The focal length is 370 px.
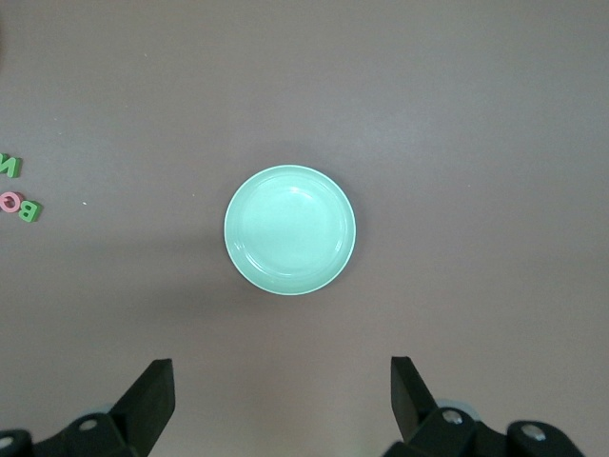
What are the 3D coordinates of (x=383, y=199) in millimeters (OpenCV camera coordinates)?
(117, -47, 566)

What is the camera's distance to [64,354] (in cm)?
61.2

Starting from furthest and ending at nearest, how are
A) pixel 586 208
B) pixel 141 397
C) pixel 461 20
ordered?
pixel 586 208 > pixel 461 20 > pixel 141 397

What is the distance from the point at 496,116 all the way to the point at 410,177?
0.506ft

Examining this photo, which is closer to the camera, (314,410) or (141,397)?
(141,397)

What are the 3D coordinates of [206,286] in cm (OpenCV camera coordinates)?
(-16.2, 9.0, 59.1)

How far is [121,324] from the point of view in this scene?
60.2 cm

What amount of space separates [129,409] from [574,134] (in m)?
0.660

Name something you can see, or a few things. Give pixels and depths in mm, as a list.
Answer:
- pale green plate [288,229]: 573 mm

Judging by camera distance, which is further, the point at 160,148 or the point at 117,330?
the point at 117,330

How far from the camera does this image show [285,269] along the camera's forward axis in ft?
1.905

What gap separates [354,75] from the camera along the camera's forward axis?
542 millimetres

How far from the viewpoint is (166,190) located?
22.48 inches

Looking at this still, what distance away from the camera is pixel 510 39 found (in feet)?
1.740

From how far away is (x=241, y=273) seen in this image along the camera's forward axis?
58.6 centimetres

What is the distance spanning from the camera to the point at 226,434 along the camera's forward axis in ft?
2.057

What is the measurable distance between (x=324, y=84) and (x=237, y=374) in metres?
0.483

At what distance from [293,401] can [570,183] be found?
22.04 inches
